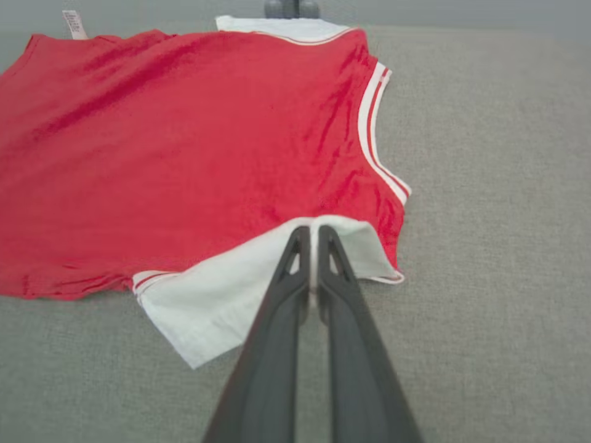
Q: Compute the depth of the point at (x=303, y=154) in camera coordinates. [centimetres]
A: Approximately 24.6 cm.
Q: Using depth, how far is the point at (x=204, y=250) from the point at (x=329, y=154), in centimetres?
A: Approximately 12.1 cm.
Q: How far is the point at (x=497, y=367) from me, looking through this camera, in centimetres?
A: Approximately 17.8 cm.
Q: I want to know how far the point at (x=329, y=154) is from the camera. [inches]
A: Approximately 9.6 in.
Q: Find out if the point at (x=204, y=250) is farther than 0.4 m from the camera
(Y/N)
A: N.
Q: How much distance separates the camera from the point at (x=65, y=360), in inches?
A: Approximately 8.2 in.
